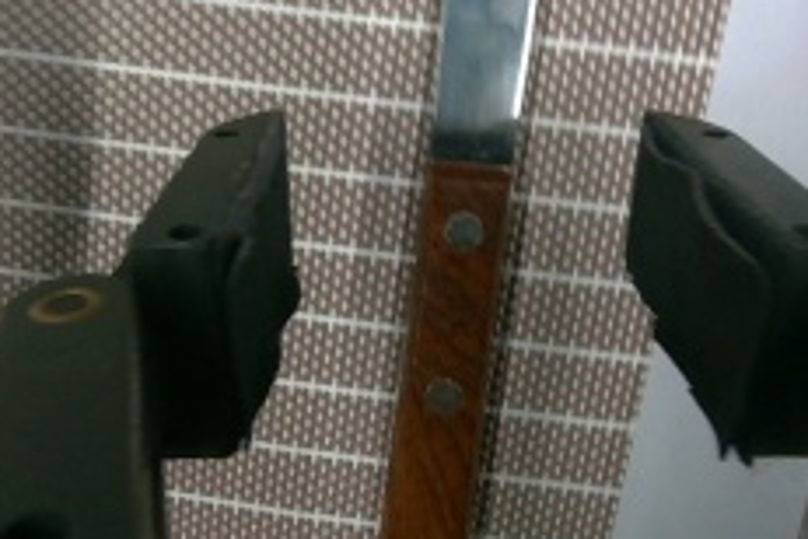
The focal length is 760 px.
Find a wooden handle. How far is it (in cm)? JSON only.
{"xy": [445, 372], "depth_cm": 12.4}
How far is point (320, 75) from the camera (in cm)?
12.1
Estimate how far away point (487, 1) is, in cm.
11.5
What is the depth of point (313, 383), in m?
0.131
